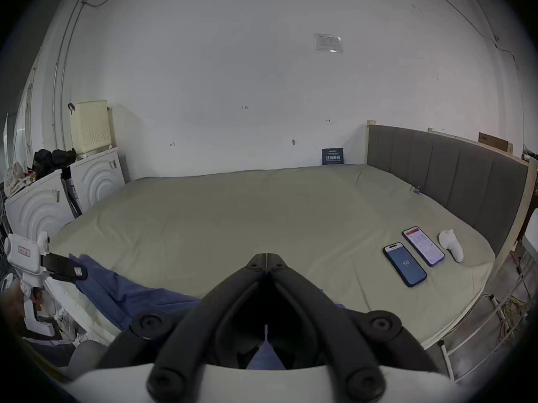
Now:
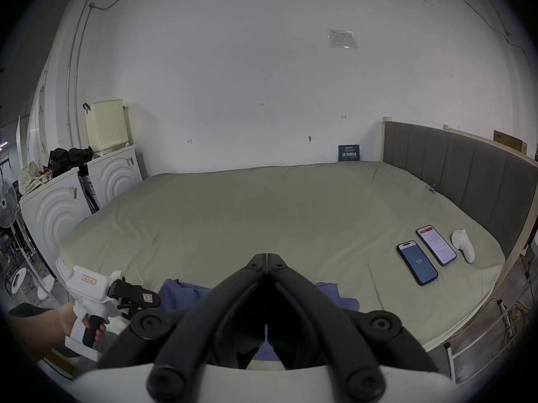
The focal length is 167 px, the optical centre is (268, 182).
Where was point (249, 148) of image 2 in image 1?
[232, 151]
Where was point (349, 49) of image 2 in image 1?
[335, 53]
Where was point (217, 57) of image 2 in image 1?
[203, 58]
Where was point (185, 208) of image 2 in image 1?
[167, 212]
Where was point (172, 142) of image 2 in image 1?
[155, 145]
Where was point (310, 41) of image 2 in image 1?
[297, 45]
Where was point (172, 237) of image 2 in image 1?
[154, 242]
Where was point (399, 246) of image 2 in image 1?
[385, 248]
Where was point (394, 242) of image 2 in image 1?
[380, 244]
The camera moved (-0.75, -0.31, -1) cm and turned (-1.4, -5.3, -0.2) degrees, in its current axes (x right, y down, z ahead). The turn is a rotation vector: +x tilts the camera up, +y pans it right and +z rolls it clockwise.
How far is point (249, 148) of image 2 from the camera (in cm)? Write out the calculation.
Same point in image 1: (232, 151)
Lens distortion: small
With the camera's turn undone = (232, 151) rotated by (1.4, 5.3, 0.2) degrees = (248, 147)
Parallax in x = 248 - 249 = -1 px, too small to triangulate
Estimated depth ≈ 125.9 cm
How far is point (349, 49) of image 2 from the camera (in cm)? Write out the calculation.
Same point in image 1: (335, 53)
Lens distortion: too large to triangulate
Estimated depth ≈ 89.8 cm
